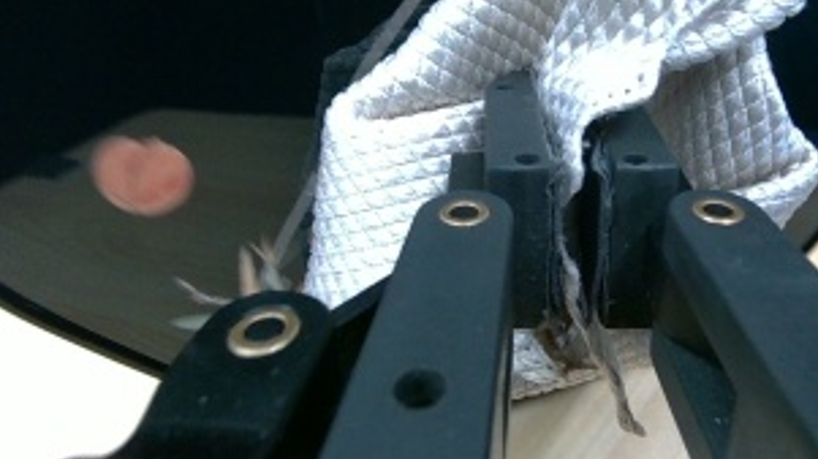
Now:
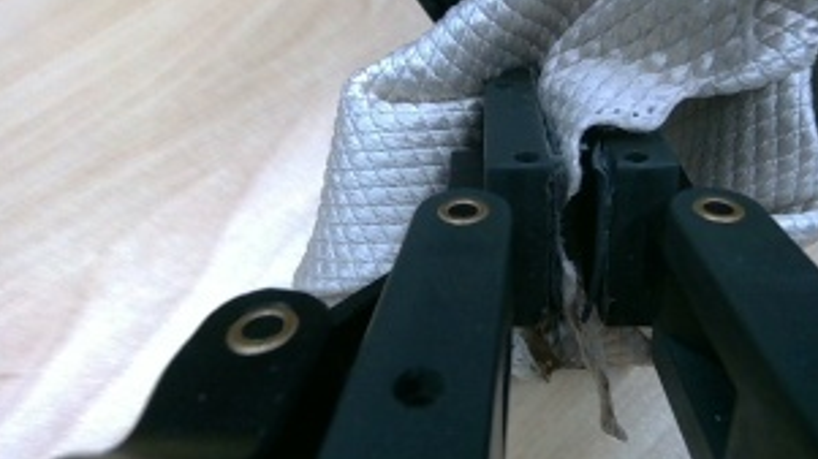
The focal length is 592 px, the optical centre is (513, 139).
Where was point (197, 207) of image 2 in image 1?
out of view
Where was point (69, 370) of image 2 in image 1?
out of view
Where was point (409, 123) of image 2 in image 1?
moved
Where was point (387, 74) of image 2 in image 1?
moved
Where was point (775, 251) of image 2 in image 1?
on the gripper
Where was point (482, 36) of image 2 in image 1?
moved
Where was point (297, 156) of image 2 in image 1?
hidden
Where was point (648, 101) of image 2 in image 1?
moved
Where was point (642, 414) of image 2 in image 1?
out of view
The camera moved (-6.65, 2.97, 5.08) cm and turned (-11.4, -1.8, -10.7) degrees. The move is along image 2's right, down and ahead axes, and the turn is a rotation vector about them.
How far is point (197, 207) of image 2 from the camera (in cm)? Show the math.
Match in image 1: out of view, so can't triangulate
Estimated depth ~ 14.1 cm
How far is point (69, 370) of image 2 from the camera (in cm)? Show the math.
Match in image 1: out of view, so can't triangulate
Estimated depth ~ 12.3 cm
